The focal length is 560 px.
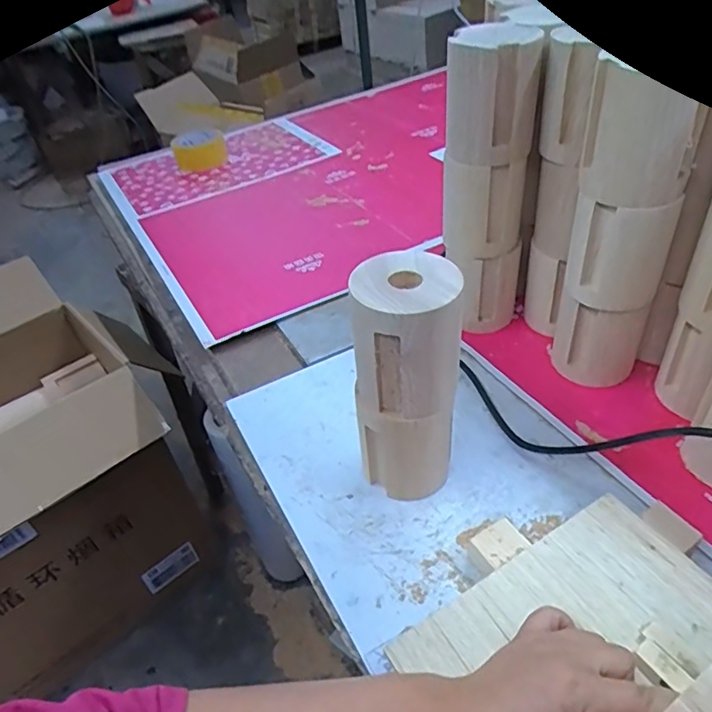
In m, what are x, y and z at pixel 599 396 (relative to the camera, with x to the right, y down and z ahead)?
(0.242, 0.040, 0.557)

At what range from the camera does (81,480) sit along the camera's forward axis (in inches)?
30.02

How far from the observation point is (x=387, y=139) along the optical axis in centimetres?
113.5

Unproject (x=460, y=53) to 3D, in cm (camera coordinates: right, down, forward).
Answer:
(9.0, -26.0, 48.3)

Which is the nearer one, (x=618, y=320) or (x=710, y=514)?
(x=710, y=514)

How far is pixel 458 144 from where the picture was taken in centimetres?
53.2

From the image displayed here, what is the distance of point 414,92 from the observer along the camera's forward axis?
1263 millimetres

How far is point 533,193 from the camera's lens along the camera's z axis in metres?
0.581

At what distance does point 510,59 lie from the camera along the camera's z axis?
46.6cm

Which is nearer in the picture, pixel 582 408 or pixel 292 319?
pixel 582 408

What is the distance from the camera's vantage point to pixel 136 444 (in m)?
0.803

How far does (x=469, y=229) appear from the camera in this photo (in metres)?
0.570

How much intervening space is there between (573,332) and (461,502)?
0.200 m

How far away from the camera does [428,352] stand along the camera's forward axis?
0.386m

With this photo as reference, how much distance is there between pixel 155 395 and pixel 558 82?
105.2 centimetres

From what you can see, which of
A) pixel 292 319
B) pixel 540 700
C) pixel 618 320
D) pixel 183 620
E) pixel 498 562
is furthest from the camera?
pixel 183 620

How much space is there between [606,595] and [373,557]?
0.170 m

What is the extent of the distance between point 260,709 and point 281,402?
0.331m

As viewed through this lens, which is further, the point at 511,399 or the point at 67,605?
the point at 67,605

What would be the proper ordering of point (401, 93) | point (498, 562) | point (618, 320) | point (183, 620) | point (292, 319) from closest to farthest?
point (498, 562) < point (618, 320) < point (292, 319) < point (183, 620) < point (401, 93)

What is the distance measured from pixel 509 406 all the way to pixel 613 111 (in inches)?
10.70

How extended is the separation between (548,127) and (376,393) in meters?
0.298

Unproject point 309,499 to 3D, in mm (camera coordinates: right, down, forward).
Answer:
(-41, 127, 494)
